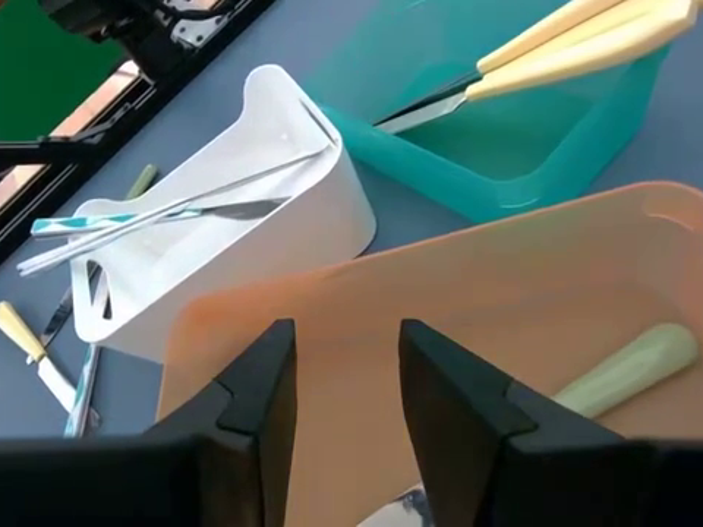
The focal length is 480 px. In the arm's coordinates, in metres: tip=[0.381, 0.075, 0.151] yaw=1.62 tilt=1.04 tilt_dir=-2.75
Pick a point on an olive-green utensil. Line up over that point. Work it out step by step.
Olive-green utensil: at (617, 366)
Spot straight below the gripper: (497, 460)
Gap right in the picture ≈ 0.061 m
Gap up in the picture ≈ 0.032 m
Picture right, in the arm's axes = (cos(yaw), sin(yaw)) = (cos(1.62), sin(1.62)) = (-0.049, 0.999)
Picture up, in the arm's axes = (-sin(yaw), cos(yaw)) = (-0.999, -0.049)
Move = gap right × picture right + gap up × picture up = 0.061 × (-0.049, 0.999) + 0.032 × (-0.999, -0.049) = (-0.035, 0.059) m
New position = tip + move = (0.381, 0.075) + (-0.035, 0.059) = (0.346, 0.134) m
Distance to move = √((-0.035)² + 0.059²) = 0.069 m
Already lined up (within 0.02 m)? 0.069 ≥ 0.02, so no
